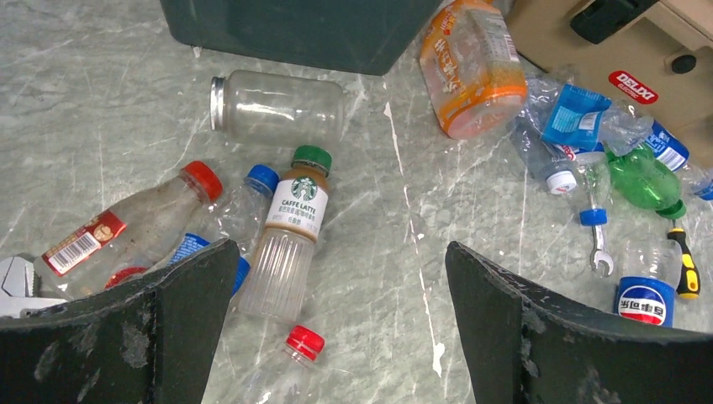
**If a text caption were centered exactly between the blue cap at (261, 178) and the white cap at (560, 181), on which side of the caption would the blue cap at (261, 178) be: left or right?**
left

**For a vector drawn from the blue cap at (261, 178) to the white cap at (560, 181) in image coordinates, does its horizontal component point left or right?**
right

